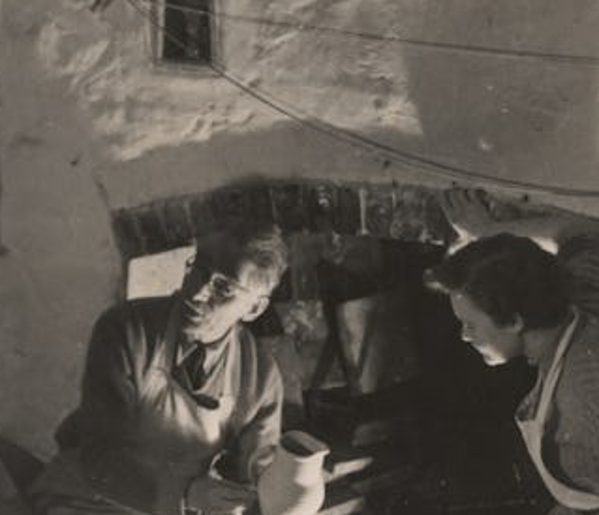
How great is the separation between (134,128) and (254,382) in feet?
1.87

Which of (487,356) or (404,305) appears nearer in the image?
(487,356)

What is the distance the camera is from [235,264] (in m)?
2.86

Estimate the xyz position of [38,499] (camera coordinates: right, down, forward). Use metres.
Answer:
(-0.51, 0.47, 2.91)

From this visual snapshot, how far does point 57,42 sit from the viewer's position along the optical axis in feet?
8.92

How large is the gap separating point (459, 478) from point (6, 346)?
1104mm

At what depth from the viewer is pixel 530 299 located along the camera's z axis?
2578 mm

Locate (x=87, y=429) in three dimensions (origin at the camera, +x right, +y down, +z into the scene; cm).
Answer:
(-42, 34, 294)

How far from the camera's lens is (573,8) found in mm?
2647

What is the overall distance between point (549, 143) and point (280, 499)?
2.70 feet

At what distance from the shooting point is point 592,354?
2.56 metres

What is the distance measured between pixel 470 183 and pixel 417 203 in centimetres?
11

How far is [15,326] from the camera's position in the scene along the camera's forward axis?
2.84 m

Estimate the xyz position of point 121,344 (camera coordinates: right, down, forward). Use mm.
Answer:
(-346, 169, 2894)

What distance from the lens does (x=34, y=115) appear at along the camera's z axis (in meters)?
2.79

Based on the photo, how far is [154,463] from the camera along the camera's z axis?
2933mm

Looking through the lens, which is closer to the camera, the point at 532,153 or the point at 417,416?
the point at 532,153

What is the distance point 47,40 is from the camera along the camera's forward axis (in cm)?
272

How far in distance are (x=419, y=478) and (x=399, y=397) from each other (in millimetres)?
186

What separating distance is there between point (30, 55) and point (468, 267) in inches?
34.6
